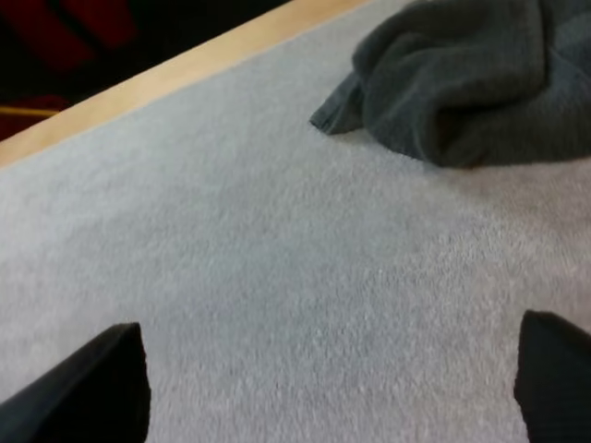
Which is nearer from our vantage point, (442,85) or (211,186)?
(442,85)

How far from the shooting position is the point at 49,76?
4.323 feet

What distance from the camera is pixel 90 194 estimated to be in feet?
2.04

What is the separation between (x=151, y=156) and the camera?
0.60 metres

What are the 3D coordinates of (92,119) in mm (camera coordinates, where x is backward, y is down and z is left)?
(-689, -135, 254)

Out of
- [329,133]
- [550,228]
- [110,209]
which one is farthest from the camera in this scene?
[110,209]

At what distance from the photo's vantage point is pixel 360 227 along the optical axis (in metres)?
0.42

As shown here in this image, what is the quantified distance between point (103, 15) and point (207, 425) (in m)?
1.09

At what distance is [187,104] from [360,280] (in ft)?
1.02

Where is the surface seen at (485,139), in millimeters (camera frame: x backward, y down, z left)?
(-368, -59, -119)

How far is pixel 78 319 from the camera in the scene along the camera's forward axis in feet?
1.79

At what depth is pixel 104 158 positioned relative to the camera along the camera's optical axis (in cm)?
63.9

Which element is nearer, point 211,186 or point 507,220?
point 507,220

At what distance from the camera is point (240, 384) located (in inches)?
16.43

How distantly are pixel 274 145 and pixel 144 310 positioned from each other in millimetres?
189

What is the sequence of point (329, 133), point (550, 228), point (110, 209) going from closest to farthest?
point (550, 228), point (329, 133), point (110, 209)

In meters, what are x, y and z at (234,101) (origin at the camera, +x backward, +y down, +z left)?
(-0.567, -0.129, 0.068)

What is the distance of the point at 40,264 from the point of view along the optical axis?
2.021ft

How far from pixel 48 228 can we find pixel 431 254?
45.1cm

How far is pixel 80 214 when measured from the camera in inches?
24.26

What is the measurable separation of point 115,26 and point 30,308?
2.851 feet

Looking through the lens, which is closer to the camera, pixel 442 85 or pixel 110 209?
pixel 442 85

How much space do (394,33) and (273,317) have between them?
0.23 meters
